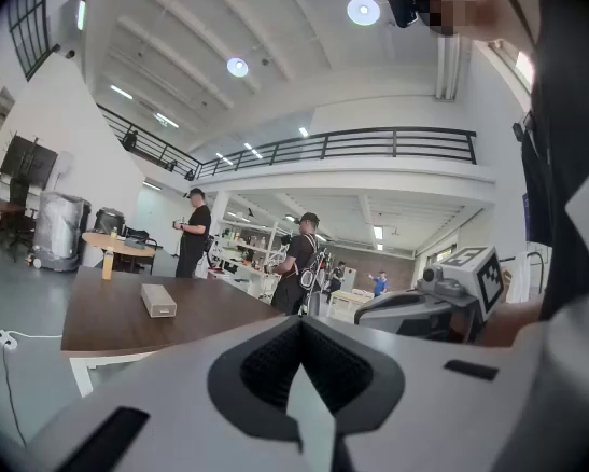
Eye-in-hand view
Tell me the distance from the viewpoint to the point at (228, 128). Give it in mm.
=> Estimated at 4979 mm.
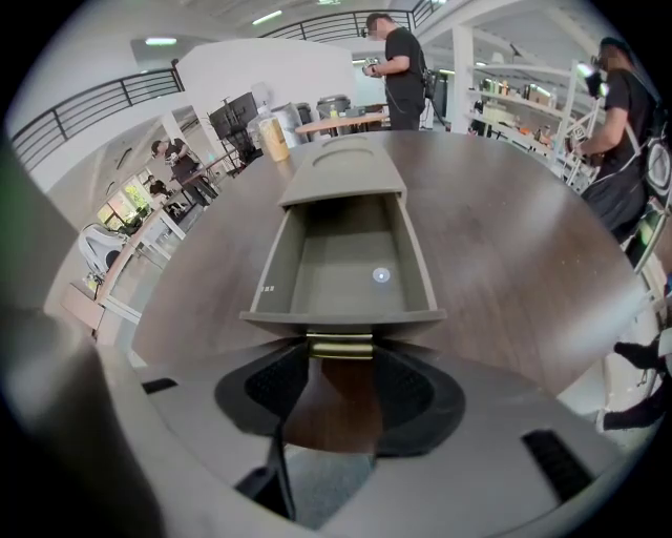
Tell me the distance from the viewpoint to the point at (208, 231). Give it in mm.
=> Estimated at 285 mm.
